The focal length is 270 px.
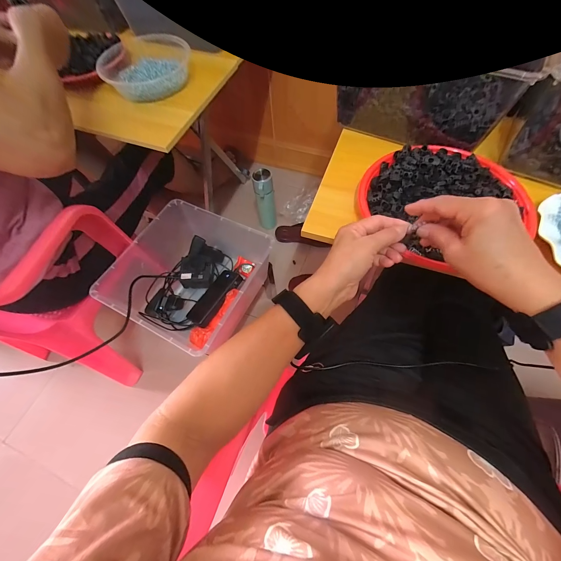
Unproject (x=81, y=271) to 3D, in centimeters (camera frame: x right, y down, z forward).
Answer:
(-42.7, -1.9, 57.0)

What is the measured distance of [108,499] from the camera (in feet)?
0.608

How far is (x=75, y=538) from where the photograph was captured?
163mm

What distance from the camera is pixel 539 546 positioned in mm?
222

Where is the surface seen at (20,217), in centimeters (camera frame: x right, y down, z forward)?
(-46.8, -11.4, 47.7)

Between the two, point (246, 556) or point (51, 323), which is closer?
point (246, 556)

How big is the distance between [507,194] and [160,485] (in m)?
0.553

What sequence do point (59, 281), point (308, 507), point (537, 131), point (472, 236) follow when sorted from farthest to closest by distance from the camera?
point (59, 281) > point (537, 131) > point (472, 236) > point (308, 507)

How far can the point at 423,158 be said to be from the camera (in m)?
0.411

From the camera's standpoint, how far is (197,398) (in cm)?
26.0

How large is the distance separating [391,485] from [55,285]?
0.637 meters

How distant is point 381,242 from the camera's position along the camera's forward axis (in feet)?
0.983

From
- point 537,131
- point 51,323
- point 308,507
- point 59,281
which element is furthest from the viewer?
point 51,323

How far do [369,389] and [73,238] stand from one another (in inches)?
23.63

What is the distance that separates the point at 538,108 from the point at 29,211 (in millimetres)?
897

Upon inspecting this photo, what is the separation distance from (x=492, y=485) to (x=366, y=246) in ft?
0.821

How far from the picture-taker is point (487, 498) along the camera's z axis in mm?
234

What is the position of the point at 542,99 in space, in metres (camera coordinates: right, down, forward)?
(0.410, -0.284, 0.417)

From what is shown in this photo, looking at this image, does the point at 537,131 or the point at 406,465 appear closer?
the point at 406,465

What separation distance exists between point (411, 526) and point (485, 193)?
0.437m

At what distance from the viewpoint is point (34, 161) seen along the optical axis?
49.7 centimetres

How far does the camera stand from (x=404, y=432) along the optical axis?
0.881ft

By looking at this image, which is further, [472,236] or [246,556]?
[472,236]
